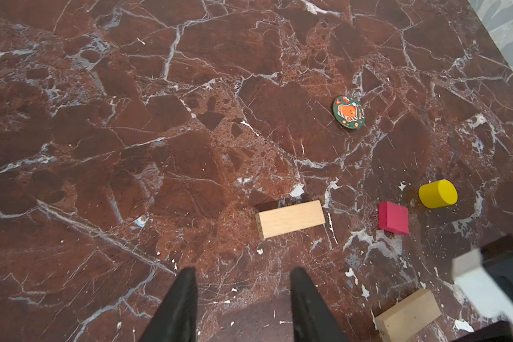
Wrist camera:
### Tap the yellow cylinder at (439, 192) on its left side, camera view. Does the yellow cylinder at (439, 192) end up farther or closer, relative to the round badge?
farther

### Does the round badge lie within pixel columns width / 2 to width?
yes

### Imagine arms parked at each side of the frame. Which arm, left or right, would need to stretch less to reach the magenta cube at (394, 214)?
right

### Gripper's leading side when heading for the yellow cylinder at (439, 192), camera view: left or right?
right

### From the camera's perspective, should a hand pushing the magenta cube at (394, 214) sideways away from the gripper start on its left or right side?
left

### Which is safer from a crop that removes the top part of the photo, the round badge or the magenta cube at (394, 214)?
the magenta cube

